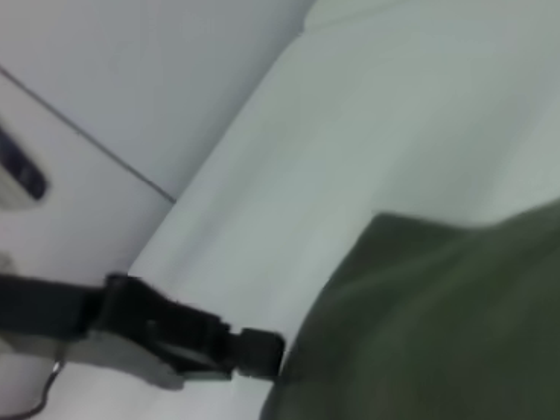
Along the viewing direction, how far away is the surface at (300, 25)?
Answer:
Approx. 37.2 in.
Compute the depth of the surface at (192, 26) in camera coordinates.
Answer:
Approx. 35.1 in.
I want to know how far the surface at (122, 400) is from the camera.
Answer:
Approx. 26.7 in.
At what distance from the camera does the surface at (143, 143) appear?
Answer:
Approx. 34.6 in.
Distance from the surface at (110, 0) to the surface at (122, 400)?
Answer:
Approx. 14.8 in.
Distance of the surface at (110, 0) from the lens?
Answer:
Approx. 33.7 in.
what depth is the surface at (225, 67) at
Answer:
Approx. 35.8 in.
Give me the depth of the surface at (219, 166).
Answer:
Approx. 32.9 in.
